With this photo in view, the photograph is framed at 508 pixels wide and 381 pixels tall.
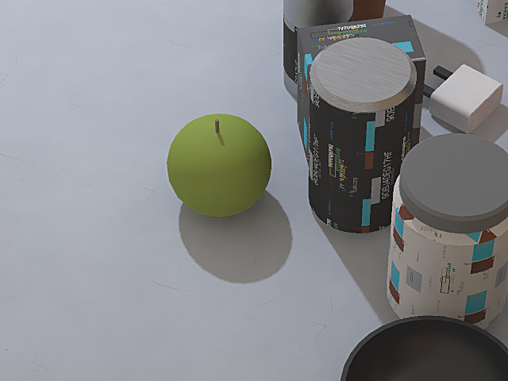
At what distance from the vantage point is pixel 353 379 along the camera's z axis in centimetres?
91.0

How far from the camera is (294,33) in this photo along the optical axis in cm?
105.6

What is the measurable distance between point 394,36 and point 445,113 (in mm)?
89

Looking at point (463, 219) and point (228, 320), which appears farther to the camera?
point (228, 320)

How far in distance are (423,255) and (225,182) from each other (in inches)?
5.94

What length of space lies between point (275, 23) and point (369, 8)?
7.5 cm

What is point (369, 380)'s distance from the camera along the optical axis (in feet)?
3.02

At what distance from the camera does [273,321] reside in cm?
96.9

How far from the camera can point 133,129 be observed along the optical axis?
1084 millimetres

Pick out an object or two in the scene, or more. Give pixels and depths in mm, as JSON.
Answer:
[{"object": "charger", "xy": [463, 97], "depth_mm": 1070}]

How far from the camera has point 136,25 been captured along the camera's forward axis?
3.797ft

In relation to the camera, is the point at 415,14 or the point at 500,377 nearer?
the point at 500,377

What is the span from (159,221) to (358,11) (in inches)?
9.08

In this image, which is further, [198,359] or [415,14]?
[415,14]

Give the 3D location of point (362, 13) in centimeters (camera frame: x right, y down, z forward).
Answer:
(8.0, -13.0, 113.0)

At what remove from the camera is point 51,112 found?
1.10m

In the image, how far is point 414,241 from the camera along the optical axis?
898 millimetres

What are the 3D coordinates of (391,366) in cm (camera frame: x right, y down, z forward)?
(8.3, 10.7, 93.0)
